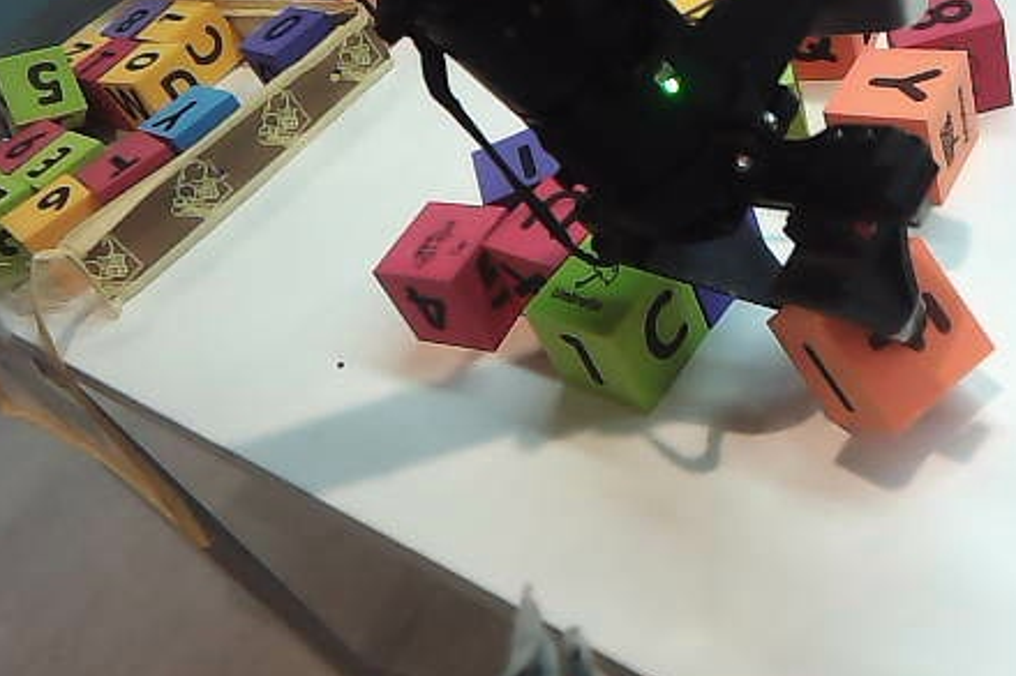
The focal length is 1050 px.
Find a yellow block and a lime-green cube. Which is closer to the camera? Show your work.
Yellow block: at (42, 222), depth ≈ 65.1 cm
Lime-green cube: at (622, 328), depth ≈ 42.1 cm
Compare the depths: 42.1 < 65.1
Closer: lime-green cube
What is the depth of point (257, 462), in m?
0.505
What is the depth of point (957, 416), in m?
0.397
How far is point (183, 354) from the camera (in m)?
0.590
